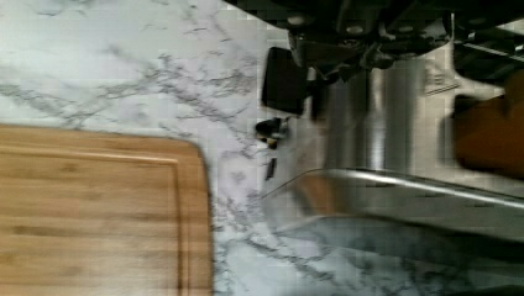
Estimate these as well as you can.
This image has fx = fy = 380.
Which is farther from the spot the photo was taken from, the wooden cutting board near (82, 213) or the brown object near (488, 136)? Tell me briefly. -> The wooden cutting board, by depth.
